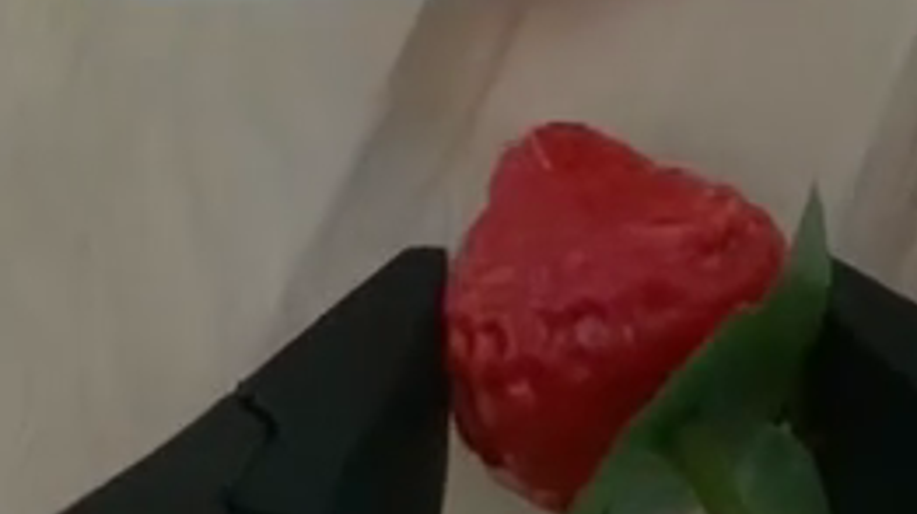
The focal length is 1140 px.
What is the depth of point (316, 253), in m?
0.114
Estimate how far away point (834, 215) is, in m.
0.113
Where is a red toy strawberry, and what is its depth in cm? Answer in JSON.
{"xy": [631, 309], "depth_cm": 8.8}
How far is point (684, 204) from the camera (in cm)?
9.4
